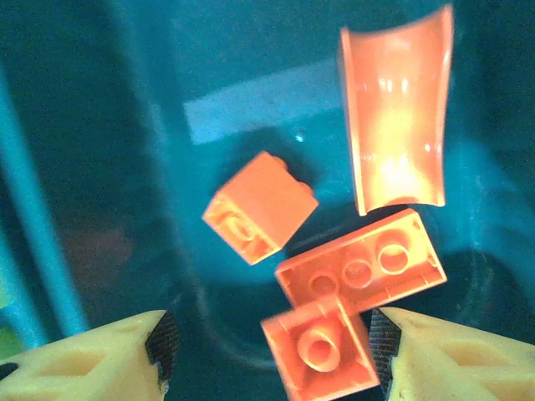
(1) With a horizontal ruler's zero at the left edge of the photo, which has the smaller reading, the small orange plastic brick at (259, 209) or the orange lego at (394, 70)?
Solution: The small orange plastic brick.
(2) Which side of the small orange plastic brick at (259, 209), right or left from the camera's view, is nearer to the orange lego at (394, 70) for a hand to reach in?
Solution: Right.
(3) If the photo is trimmed a little at a time from the top, which of the small orange plastic brick at (259, 209) or the orange lego at (394, 70) gets cut off first?
Solution: The orange lego.
